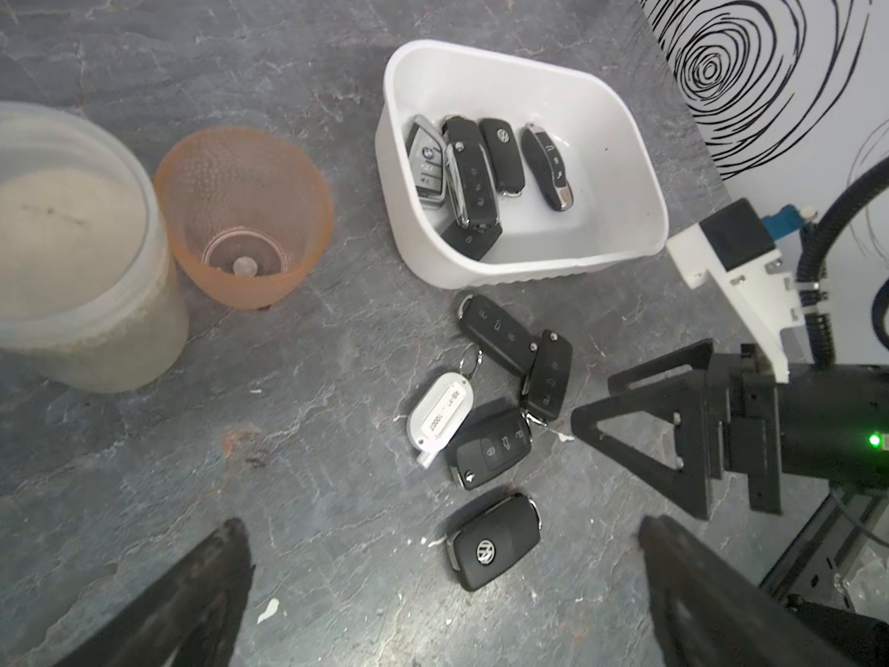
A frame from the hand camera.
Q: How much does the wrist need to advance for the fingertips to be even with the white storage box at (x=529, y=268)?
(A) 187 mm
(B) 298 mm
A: (A) 187 mm
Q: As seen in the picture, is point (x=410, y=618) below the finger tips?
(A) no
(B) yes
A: (B) yes
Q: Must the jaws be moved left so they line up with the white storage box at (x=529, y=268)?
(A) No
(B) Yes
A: (A) No
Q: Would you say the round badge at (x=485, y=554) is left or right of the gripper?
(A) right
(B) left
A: (A) right
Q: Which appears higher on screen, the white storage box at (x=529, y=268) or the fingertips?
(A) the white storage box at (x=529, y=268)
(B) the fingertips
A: (A) the white storage box at (x=529, y=268)
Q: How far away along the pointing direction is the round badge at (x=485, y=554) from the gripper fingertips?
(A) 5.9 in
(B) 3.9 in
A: (B) 3.9 in
